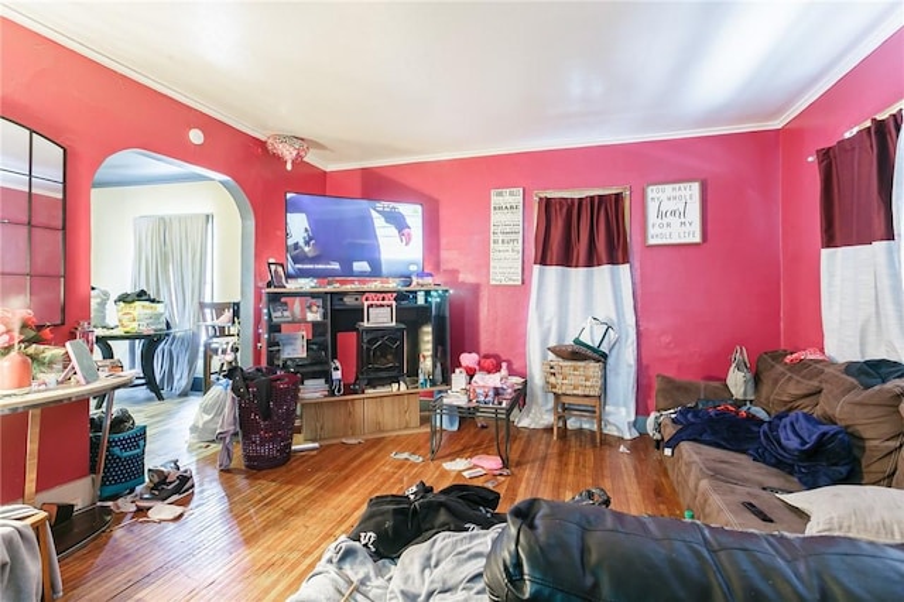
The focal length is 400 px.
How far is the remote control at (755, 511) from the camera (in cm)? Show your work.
Edges: (743, 501), (772, 523)
Physical size across the view ≈ 13.8 cm
Apparent size = sqrt((772 - 743)^2 + (523 - 501)^2) = 36 px
Distance from the camera = focal length * physical size / apparent size = 400 * 13.8 / 36 = 153.3 cm
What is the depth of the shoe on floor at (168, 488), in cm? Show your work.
Edges: (135, 503), (192, 474)
Physical size across the view ≈ 38.8 cm
Apparent size = sqrt((192 - 135)^2 + (503 - 474)^2) = 64 px
Distance from the camera = focal length * physical size / apparent size = 400 * 38.8 / 64 = 242.5 cm
